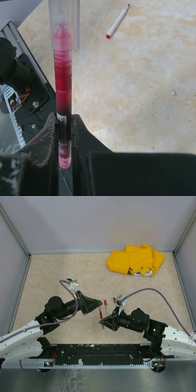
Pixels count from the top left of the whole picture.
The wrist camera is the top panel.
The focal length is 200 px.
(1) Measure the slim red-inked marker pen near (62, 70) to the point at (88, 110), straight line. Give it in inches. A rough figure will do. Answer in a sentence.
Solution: As the crow flies, the slim red-inked marker pen near (62, 70) to the point at (88, 110) is 11 in.
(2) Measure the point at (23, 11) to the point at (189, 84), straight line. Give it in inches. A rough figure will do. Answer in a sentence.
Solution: As the crow flies, the point at (23, 11) to the point at (189, 84) is 23 in.
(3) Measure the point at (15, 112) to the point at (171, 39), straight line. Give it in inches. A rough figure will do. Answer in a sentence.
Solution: As the crow flies, the point at (15, 112) to the point at (171, 39) is 15 in.
